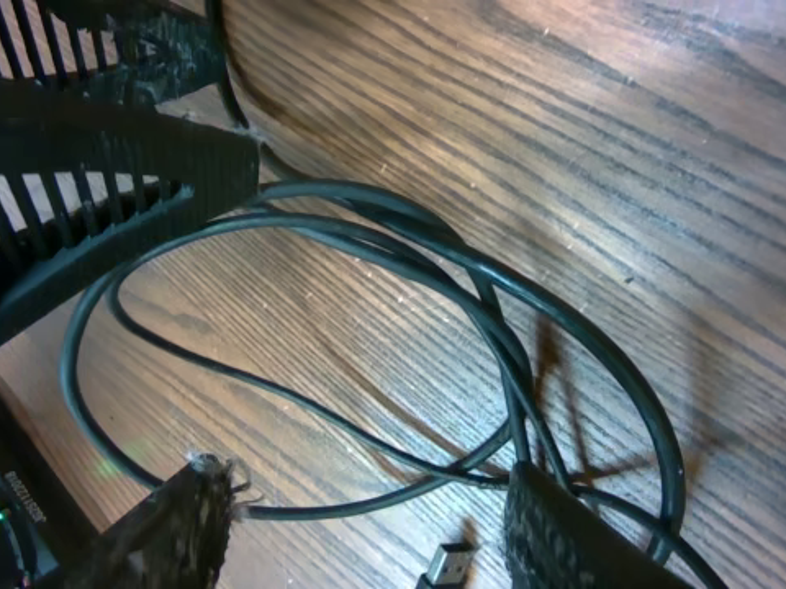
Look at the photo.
Operator: how much the gripper must go left-right, up-down and front-back for touching the small plug at pixel x=449, y=557 in centimeters?
Robot: 2.4 to the right, 7.8 down and 4.9 forward
